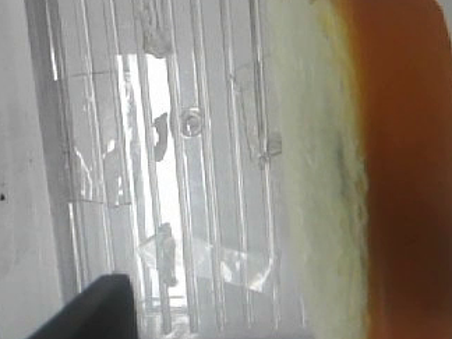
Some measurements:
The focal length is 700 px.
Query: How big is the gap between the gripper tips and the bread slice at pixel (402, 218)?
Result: 0.025 m
